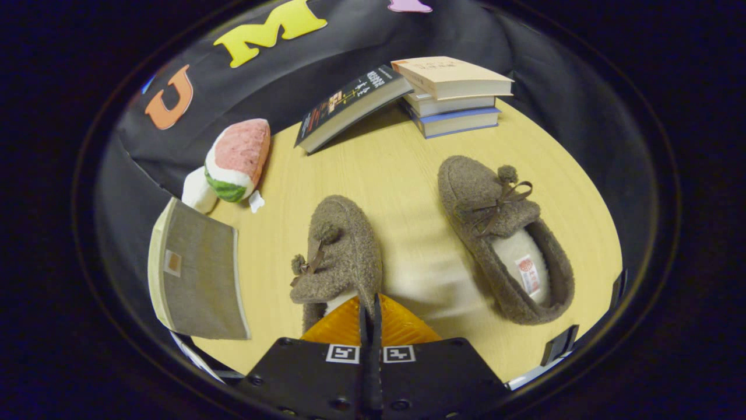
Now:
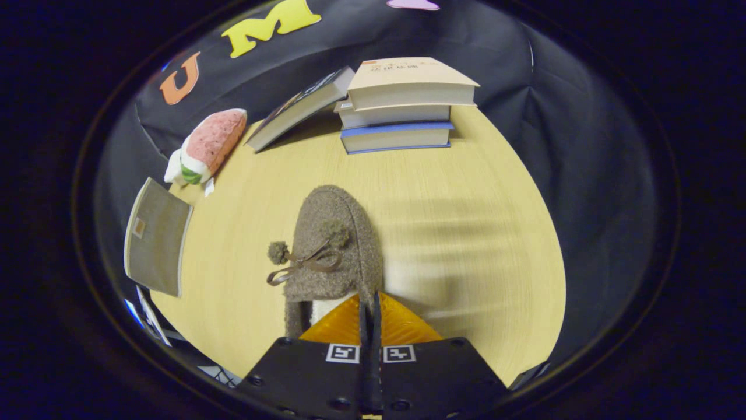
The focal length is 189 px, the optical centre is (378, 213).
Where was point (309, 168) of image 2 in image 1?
[397, 155]
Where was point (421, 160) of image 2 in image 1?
[487, 137]
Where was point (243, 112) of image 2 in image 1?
[265, 121]
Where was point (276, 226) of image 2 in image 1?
[401, 207]
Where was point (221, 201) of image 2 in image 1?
[284, 209]
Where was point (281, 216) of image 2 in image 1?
[400, 198]
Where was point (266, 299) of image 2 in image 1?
[432, 280]
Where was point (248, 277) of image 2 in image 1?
[393, 269]
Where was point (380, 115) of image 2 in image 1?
[450, 104]
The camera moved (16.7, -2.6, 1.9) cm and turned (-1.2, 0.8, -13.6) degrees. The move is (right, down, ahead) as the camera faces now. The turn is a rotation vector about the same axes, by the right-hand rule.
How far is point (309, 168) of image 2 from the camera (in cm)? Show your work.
Same point in image 1: (397, 155)
Lens distortion: too large to triangulate
Estimated depth ≈ 28.2 cm
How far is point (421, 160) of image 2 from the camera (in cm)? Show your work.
Same point in image 1: (487, 137)
Lens distortion: too large to triangulate
Estimated depth ≈ 25.4 cm
